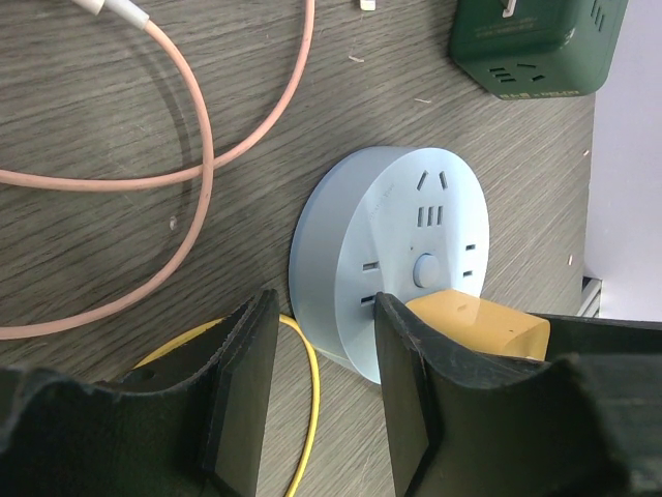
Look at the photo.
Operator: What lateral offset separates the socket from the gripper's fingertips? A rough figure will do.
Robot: Right by 0.03 m.
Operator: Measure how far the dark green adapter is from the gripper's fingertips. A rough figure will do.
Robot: About 0.14 m.
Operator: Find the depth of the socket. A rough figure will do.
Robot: About 0.15 m.
